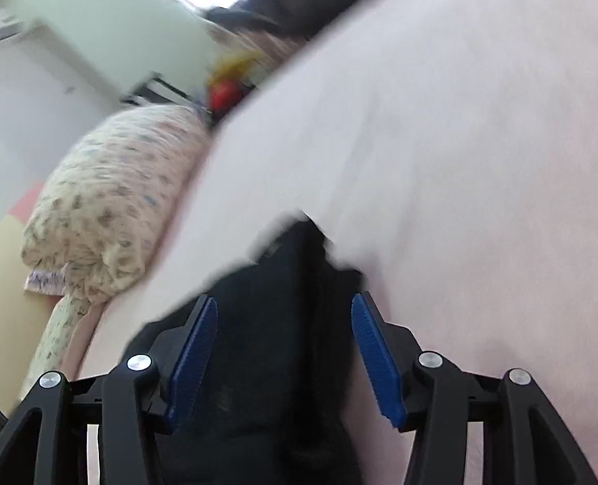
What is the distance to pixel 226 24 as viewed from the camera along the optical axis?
121.6 cm

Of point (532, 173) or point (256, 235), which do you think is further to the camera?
point (256, 235)

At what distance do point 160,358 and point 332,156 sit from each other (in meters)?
0.332

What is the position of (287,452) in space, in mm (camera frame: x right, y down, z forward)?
(-4, 101, 129)

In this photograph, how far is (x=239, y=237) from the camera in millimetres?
427

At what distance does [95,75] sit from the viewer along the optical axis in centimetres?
189.2

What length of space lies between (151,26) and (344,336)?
244.0 cm

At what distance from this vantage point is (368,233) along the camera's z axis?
9.89 inches

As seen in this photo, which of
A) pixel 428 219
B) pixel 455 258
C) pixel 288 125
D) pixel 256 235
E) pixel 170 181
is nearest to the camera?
pixel 455 258

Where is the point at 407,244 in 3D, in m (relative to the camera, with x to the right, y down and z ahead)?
(0.076, 0.002, 0.215)

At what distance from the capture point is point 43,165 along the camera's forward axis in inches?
53.38

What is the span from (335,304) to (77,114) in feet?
7.857

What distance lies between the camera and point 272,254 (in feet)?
0.723

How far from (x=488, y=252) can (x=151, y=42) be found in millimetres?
2475

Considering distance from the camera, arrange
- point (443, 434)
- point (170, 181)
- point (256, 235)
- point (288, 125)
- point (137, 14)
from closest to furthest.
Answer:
point (443, 434) → point (256, 235) → point (288, 125) → point (170, 181) → point (137, 14)

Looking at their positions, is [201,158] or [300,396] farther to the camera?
[201,158]

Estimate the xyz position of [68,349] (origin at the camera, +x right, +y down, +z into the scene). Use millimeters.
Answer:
(-612, 303, 655)

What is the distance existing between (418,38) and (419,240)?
370mm

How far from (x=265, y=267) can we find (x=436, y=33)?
0.414 m

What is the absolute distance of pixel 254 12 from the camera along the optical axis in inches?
43.60

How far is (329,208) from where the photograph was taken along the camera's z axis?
31.2 cm

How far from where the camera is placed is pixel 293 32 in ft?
3.837

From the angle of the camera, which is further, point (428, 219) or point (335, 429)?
point (428, 219)
